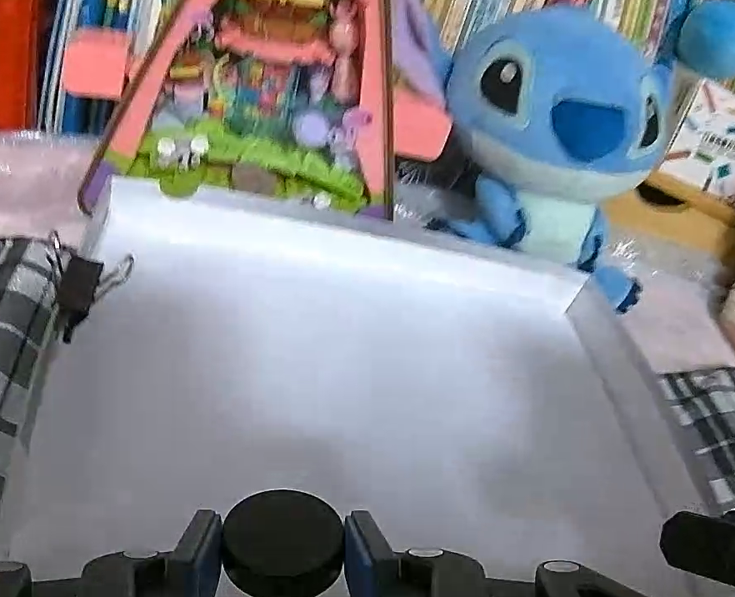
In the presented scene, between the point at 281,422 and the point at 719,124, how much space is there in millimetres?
470

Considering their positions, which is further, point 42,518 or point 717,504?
point 717,504

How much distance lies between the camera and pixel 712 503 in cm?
25.9

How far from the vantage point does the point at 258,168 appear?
337 millimetres

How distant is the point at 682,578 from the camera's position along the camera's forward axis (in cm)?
25.1

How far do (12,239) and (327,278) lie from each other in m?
0.17

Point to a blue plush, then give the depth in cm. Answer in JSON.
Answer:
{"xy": [558, 110], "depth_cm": 33.4}

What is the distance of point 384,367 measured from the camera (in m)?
0.29

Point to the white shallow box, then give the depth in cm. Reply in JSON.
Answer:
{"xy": [333, 385], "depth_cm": 27.5}

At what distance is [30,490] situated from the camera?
17.2cm

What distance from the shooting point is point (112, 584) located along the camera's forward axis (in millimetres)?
79

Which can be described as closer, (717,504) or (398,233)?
(717,504)

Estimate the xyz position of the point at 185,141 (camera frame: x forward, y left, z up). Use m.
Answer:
(0.324, 0.097, 0.088)

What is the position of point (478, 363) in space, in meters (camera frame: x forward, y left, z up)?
(0.324, -0.059, -0.033)

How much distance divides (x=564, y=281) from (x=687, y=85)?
24.4 cm

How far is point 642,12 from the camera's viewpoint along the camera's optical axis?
469 millimetres

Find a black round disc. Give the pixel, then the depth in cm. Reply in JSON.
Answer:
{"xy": [283, 548], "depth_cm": 12.4}

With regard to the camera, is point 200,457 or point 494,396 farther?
point 494,396

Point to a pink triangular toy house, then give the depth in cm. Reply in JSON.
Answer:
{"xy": [267, 60], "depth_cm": 31.2}

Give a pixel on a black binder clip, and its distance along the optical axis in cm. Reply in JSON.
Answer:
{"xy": [79, 285], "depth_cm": 23.0}

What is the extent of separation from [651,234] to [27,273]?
0.49 meters

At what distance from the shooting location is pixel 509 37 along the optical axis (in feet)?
1.12
